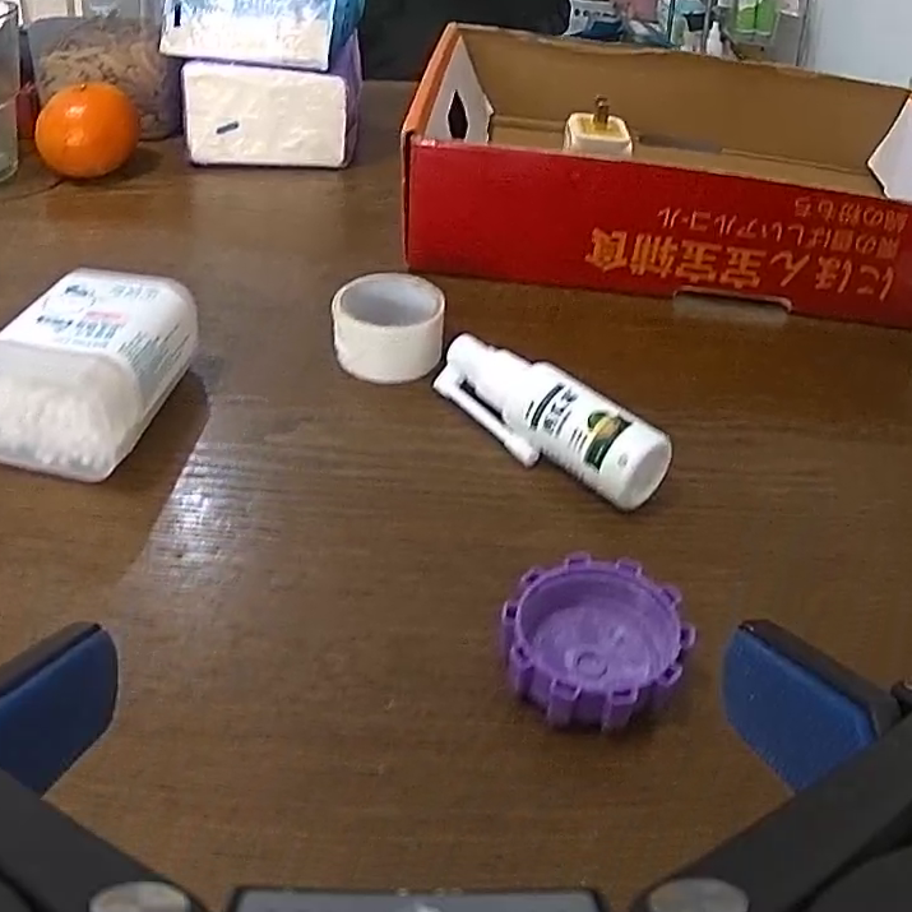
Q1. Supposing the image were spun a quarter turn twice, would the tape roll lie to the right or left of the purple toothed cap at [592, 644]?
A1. right

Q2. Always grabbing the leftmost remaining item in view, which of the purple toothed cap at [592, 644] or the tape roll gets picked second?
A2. the purple toothed cap

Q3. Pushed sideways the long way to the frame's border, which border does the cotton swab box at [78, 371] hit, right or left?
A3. right

